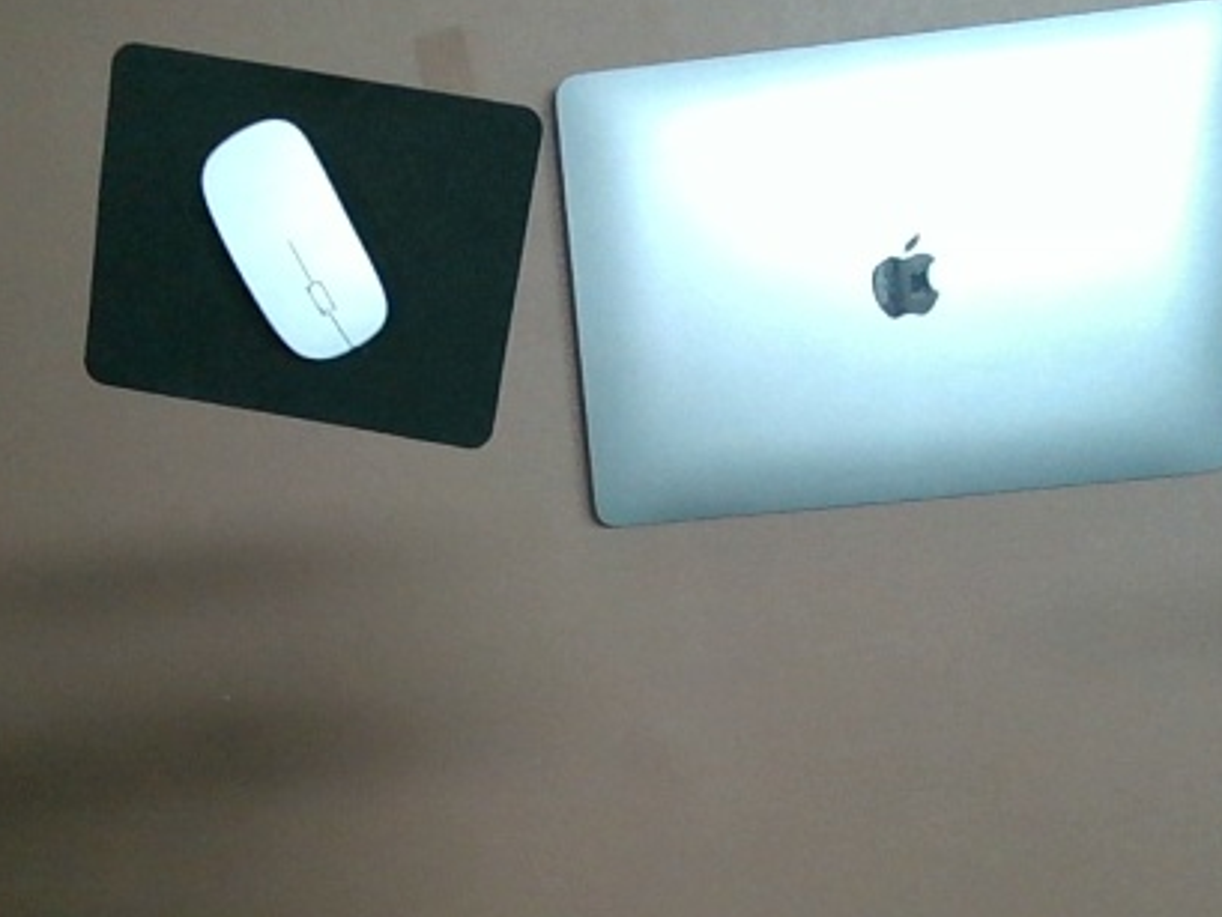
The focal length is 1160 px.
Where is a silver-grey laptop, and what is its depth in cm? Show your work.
Pixel: (915, 267)
Edges: (896, 40), (939, 495)
Size in pixels = sqrt((939 - 896)^2 + (495 - 40)^2) = 457 px
Real size: about 20.9 cm
Distance = focal length * real size / size in pixels = 1160 * 20.9 / 457 = 53.1 cm
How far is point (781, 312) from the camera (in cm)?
54.2
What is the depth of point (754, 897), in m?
0.612
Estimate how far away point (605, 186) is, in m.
0.535
